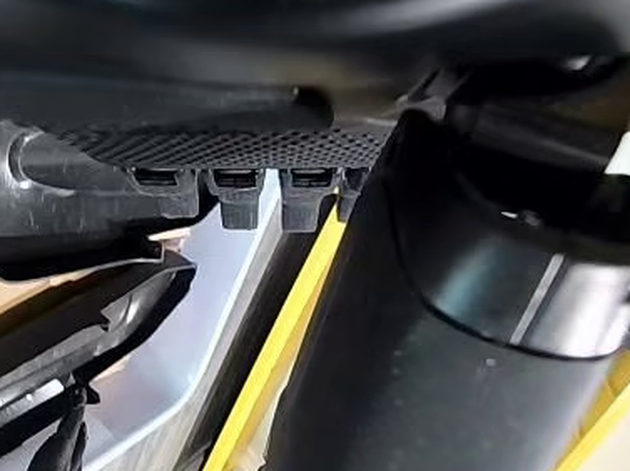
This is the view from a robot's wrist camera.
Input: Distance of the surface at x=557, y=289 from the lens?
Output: Close to 52 millimetres.
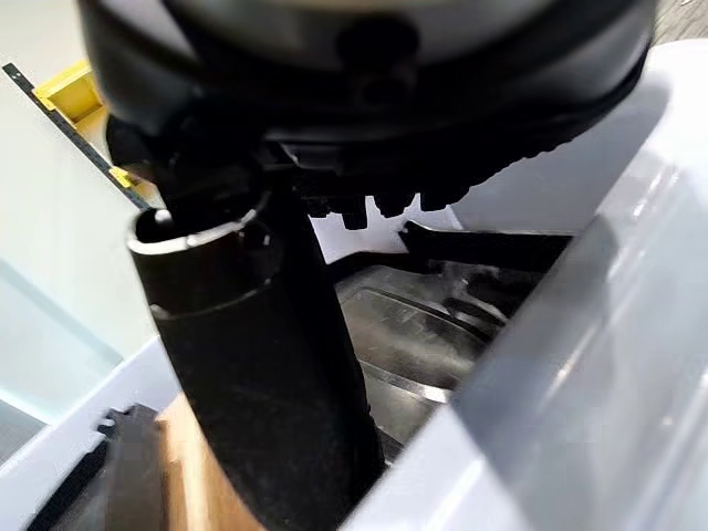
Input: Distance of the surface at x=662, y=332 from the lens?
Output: Close to 68 millimetres.
